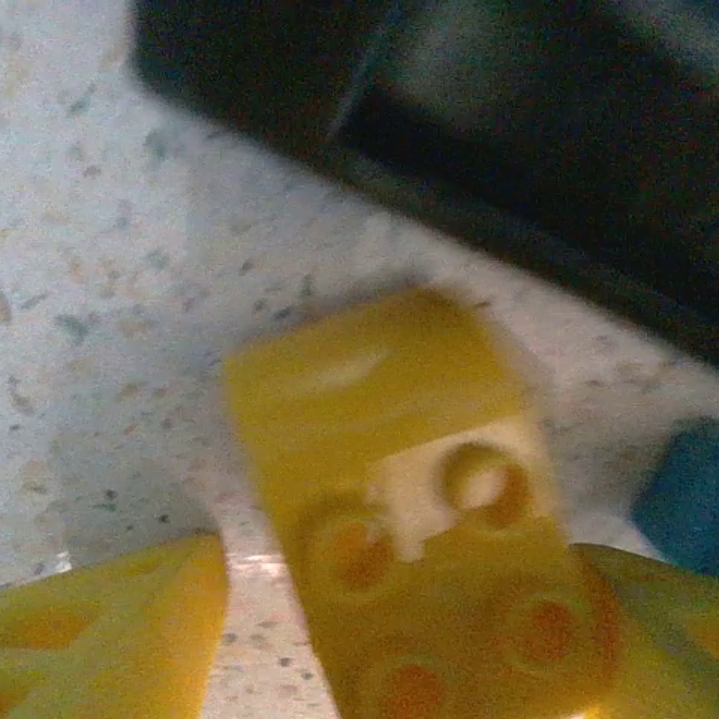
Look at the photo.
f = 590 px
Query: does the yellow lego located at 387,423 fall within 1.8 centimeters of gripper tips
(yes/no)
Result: no
